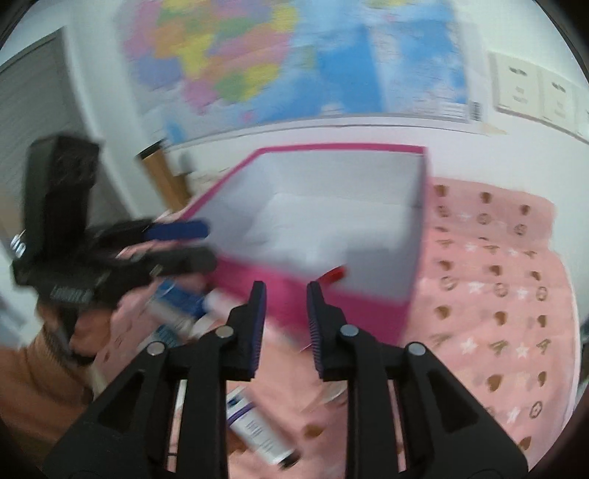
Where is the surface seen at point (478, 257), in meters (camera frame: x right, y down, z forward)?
(0.262, 0.035, 0.223)

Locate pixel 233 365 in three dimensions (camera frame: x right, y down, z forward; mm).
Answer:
(-17, 45, 65)

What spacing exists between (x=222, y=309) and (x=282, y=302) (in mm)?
88

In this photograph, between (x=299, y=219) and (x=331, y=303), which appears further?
(x=299, y=219)

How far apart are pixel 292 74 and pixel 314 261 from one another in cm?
30.5

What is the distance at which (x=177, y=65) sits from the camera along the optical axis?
40.3 centimetres

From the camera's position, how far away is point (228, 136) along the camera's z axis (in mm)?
488

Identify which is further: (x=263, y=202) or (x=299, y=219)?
(x=263, y=202)

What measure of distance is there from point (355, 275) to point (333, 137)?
23.5 centimetres

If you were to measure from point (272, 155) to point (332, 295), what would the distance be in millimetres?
318

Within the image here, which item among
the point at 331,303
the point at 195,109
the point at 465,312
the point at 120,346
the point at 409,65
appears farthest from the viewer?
the point at 195,109

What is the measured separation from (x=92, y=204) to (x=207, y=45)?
1.29 metres

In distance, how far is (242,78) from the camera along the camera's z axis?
0.36 metres

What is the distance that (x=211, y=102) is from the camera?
43.8cm

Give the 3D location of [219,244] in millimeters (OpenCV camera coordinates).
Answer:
(-109, 21, 363)

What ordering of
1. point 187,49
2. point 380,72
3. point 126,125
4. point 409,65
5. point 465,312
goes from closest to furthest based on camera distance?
point 465,312
point 409,65
point 380,72
point 187,49
point 126,125

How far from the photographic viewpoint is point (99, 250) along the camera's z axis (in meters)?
0.14

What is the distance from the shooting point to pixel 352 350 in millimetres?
69

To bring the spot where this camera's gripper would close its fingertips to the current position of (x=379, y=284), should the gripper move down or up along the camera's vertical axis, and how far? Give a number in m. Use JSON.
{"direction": "down", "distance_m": 0.027}

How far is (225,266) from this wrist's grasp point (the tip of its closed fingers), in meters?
0.11

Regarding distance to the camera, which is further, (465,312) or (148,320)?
(148,320)

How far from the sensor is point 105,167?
3.512ft

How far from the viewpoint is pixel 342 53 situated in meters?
0.25

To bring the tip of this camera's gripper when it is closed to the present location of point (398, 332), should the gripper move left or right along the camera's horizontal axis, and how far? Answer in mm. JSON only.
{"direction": "right", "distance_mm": 86}

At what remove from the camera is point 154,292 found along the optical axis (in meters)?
0.35

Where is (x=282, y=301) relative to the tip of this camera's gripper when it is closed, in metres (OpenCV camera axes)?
(-0.004, 0.028, 0.075)

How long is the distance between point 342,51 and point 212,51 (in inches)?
10.74
